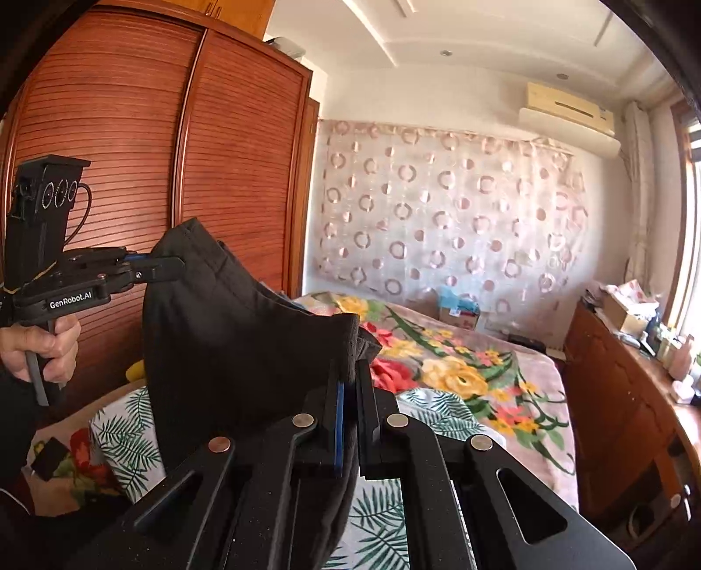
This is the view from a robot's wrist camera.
(1) Say how much deeper the surface at 263,85 sits than the surface at 155,147.
A) 0.28 m
B) 0.47 m
C) 0.78 m
D) 1.30 m
Solution: A
(2) Tell me the distance from the viewpoint to the surface at 292,212.
A) 2.63 m
B) 1.45 m
C) 0.80 m
D) 0.44 m
Solution: B
(3) Work out how far the surface at 459,429 is from the camera's viewpoint.
A) 0.23 m
B) 0.11 m
C) 0.46 m
Solution: C
(4) So how far away from us is the surface at 566,368 in this picture?
A) 2.22 m
B) 1.04 m
C) 0.72 m
D) 1.52 m
Solution: D
(5) Out of the surface at 458,244 and the surface at 524,406, which one is the farther away?
A) the surface at 524,406
B) the surface at 458,244
Solution: B
(6) Using depth, how far is the surface at 458,244 from the surface at 524,406?
A) 0.67 m
B) 0.32 m
C) 2.95 m
D) 1.41 m
Solution: D
